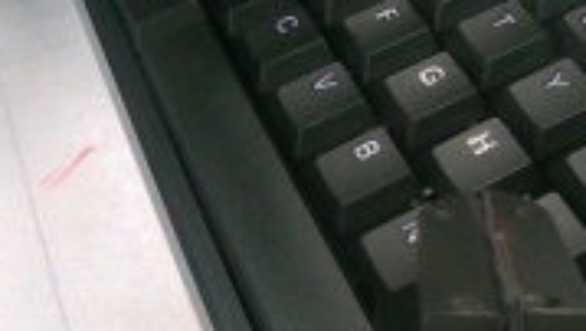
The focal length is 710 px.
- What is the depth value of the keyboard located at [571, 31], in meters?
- approximately 0.134m
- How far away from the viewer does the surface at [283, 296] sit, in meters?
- approximately 0.118m
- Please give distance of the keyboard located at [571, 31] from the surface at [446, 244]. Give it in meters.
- approximately 0.071m
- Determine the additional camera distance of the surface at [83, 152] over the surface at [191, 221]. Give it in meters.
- approximately 0.033m
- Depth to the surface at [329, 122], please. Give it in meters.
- approximately 0.135m
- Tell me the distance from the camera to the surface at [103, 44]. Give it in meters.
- approximately 0.169m
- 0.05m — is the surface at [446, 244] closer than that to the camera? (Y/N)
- N
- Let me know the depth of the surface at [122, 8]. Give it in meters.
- approximately 0.168m
